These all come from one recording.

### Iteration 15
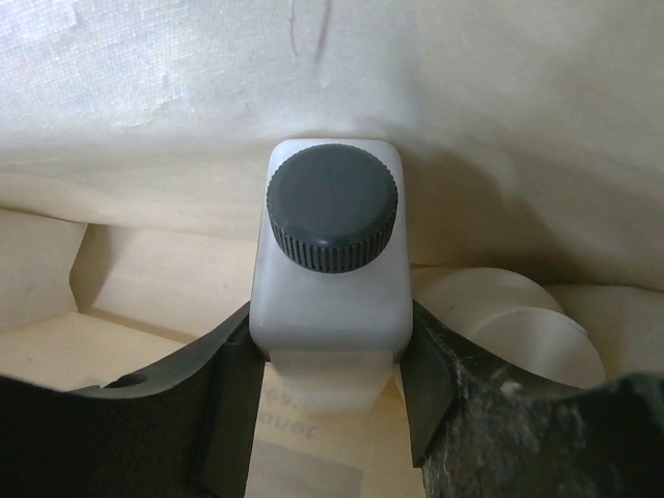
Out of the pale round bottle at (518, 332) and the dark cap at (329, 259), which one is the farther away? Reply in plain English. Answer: Seen from the camera, of the pale round bottle at (518, 332) and the dark cap at (329, 259) the further one is the pale round bottle.
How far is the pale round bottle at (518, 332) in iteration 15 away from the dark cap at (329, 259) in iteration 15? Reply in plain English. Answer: Measured in 3D, the distance from the pale round bottle at (518, 332) in iteration 15 to the dark cap at (329, 259) in iteration 15 is 6.8 cm.
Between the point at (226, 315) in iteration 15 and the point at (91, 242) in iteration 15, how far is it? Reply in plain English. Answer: The Euclidean distance from the point at (91, 242) in iteration 15 to the point at (226, 315) in iteration 15 measures 11.6 cm.

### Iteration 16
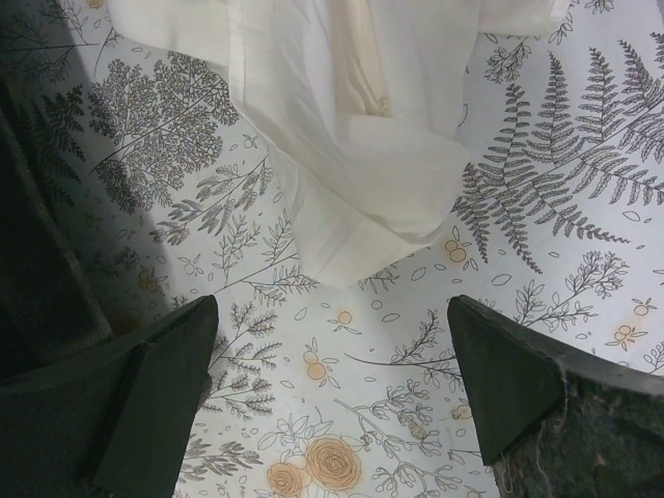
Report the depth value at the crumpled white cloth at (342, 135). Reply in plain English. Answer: Along the camera's viewing axis, the crumpled white cloth at (342, 135) is 15.1 cm out.
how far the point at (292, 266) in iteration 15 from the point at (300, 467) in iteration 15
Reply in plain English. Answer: From the point at (292, 266) in iteration 15 to the point at (300, 467) in iteration 15 it is 14.3 cm.
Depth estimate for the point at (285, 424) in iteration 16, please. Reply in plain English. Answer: From where the picture was taken, the point at (285, 424) in iteration 16 is about 27.7 cm away.
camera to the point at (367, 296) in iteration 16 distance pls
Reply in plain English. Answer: The estimated depth of the point at (367, 296) in iteration 16 from the camera is 24.7 cm.
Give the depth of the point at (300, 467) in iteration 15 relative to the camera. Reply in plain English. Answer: The distance from the camera to the point at (300, 467) in iteration 15 comes out to 20.5 cm.
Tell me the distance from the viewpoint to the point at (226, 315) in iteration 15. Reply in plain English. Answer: Looking through the camera, the point at (226, 315) in iteration 15 is about 28.4 cm away.
